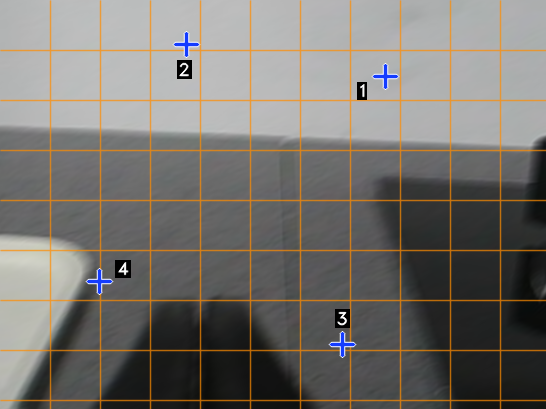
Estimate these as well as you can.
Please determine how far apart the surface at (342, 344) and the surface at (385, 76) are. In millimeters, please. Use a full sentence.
The surface at (342, 344) and the surface at (385, 76) are 321 millimeters apart.

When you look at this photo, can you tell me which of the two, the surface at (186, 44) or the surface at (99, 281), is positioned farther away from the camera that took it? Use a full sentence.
Of the surface at (186, 44) and the surface at (99, 281), the one sitting further away is the surface at (186, 44).

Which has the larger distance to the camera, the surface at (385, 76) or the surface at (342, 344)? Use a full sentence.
Of the pair the surface at (385, 76) and the surface at (342, 344), the one farther out is the surface at (385, 76).

